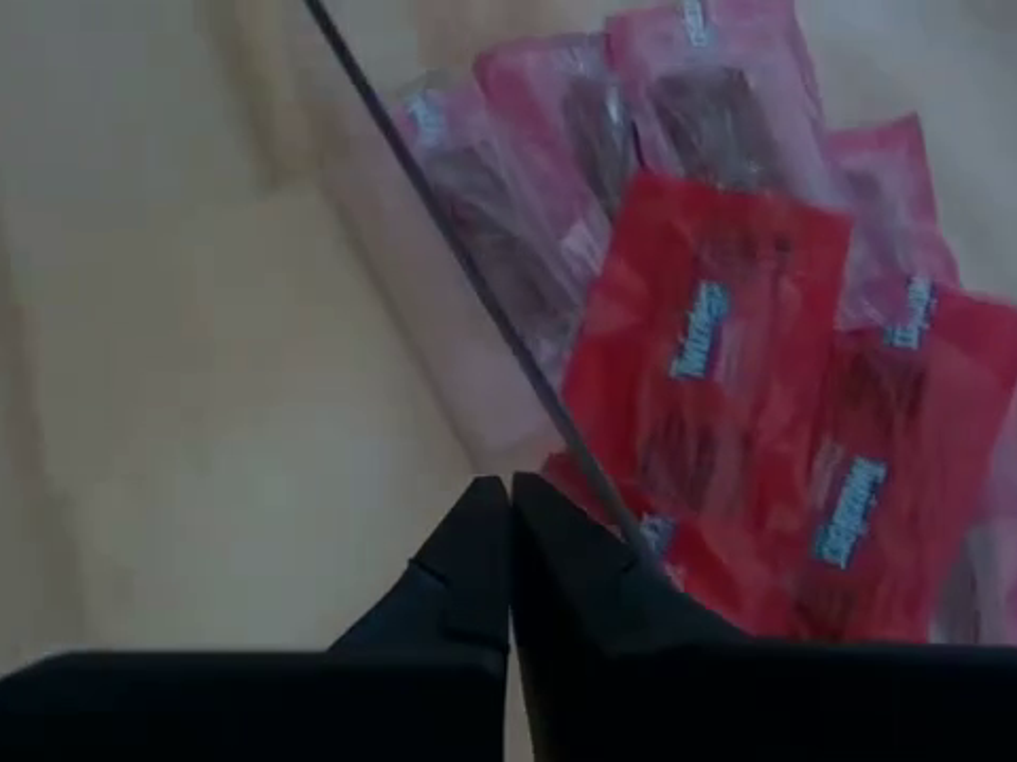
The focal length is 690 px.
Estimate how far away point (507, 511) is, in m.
0.091
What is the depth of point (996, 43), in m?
0.225
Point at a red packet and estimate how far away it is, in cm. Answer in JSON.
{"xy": [922, 373], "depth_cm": 14.6}
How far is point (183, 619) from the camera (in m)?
0.153
